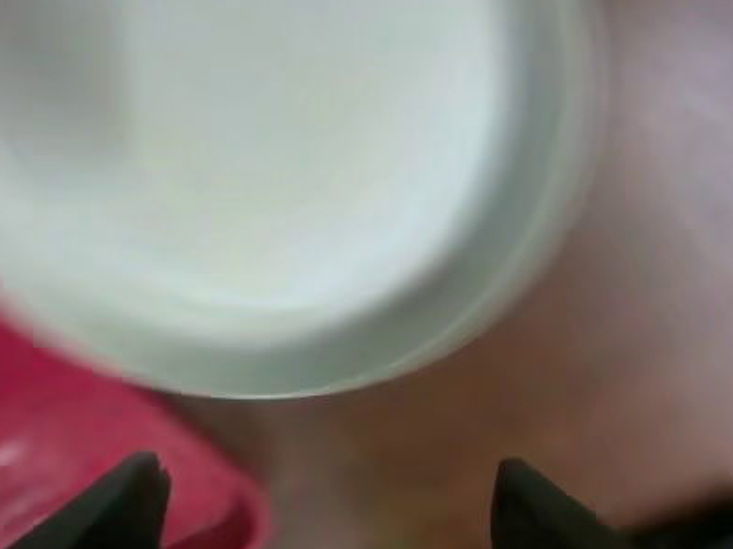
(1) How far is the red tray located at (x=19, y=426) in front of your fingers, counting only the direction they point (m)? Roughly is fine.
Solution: 0.13 meters along the approach axis.
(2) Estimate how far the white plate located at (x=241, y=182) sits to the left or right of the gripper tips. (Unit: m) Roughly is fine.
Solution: About 0.03 meters to the left.
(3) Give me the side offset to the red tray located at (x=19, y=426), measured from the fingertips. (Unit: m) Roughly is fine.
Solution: Roughly 0.13 meters to the left for the red tray located at (x=19, y=426).
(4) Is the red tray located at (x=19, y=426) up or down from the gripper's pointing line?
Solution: In gripper coordinates, pointing straight at the red tray located at (x=19, y=426) requires the gripper to move down.
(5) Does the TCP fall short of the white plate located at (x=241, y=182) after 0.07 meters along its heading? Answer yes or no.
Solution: yes
